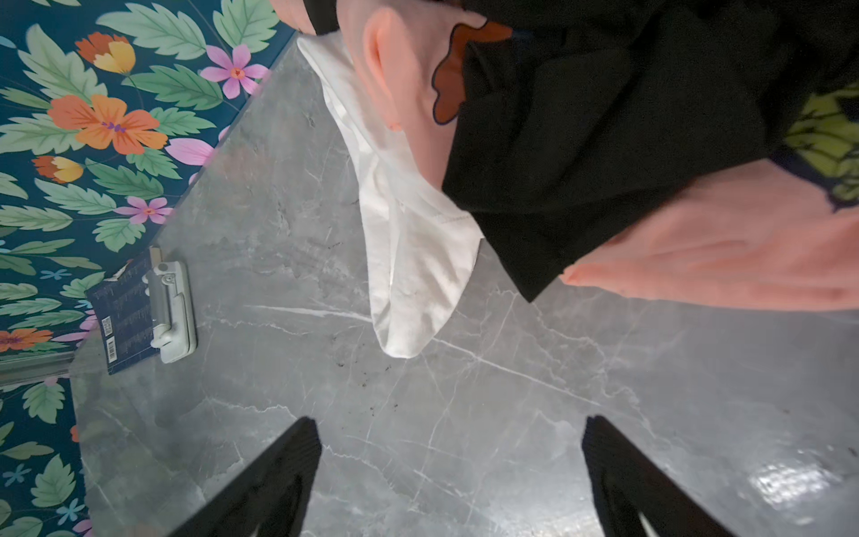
Prompt: If I add a logo on one half, which half keeps it off the part of the black garment at column 639, row 95, right or left?
Response: left

Prompt: If air were blown at the cloth at column 750, row 241 from the photo's middle outward, which way would the cloth at column 750, row 241 be pushed, right or left?
Response: right

